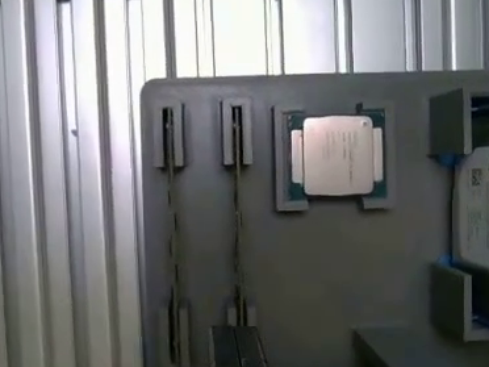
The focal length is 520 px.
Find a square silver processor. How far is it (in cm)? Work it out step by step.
Position in the image: (339, 166)
Edge pixels: (339, 116), (339, 195)
Apparent span = 195 - 116 = 79 px
True span ≈ 4.2 cm
Distance = focal length × true span / apparent span = 520 × 4.2 / 79 = 27.6 cm
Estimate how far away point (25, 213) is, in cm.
30.2
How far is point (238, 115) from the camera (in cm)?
27.1
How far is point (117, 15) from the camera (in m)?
0.30
